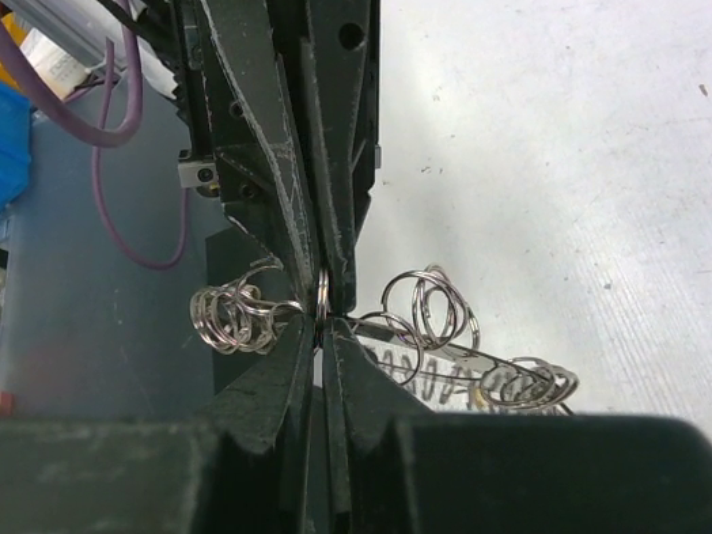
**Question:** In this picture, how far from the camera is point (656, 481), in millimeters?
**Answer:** 32 mm

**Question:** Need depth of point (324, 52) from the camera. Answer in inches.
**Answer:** 6.1 in

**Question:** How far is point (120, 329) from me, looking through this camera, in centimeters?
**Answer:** 63.5 cm

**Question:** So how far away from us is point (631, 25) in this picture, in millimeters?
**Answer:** 497 mm

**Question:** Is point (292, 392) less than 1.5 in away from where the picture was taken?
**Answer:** no

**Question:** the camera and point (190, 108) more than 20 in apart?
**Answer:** no

